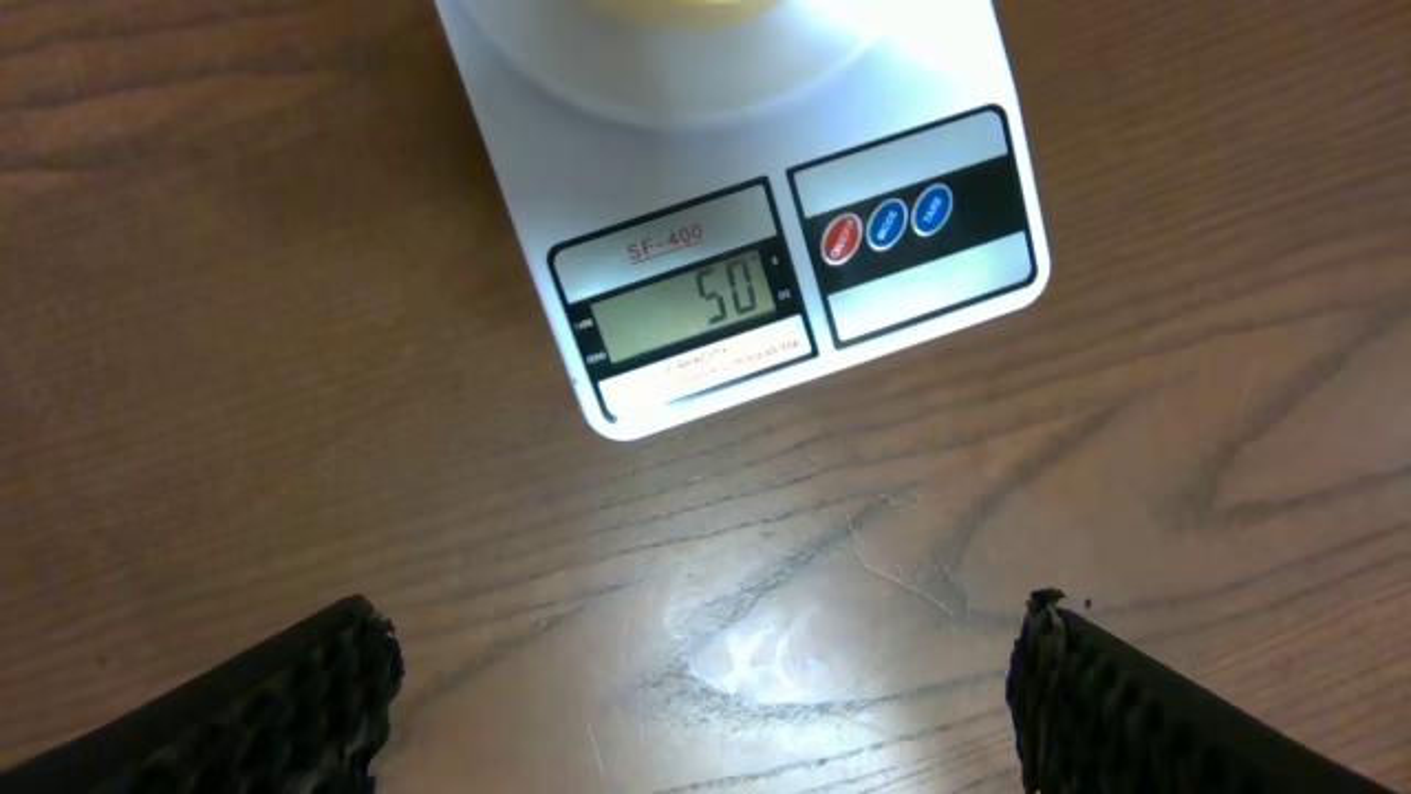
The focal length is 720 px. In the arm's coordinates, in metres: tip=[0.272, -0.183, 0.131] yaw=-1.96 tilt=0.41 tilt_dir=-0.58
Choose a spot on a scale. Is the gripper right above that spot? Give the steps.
Scale: pixel (750, 212)
Where the gripper would land: (672, 477)
Offset right in the picture ≈ 0.022 m
Offset up in the picture ≈ 0.080 m
Picture right, in the arm's axes = (cos(yaw), sin(yaw)) = (cos(-1.96), sin(-1.96)) = (-0.379, -0.925)
Picture up, in the arm's axes = (-sin(yaw), cos(yaw)) = (0.925, -0.379)
Move = offset right * picture right + offset up * picture up = 0.022 * (-0.379, -0.925) + 0.080 * (0.925, -0.379) = (0.066, -0.051) m
New position = tip + move = (0.272, -0.183) + (0.066, -0.051) = (0.338, -0.234) m
Distance to move = sqrt(0.066^2 + (-0.051)^2) = 0.083 m
Lined up (within 0.02 m)? 0.083 >= 0.02, so no
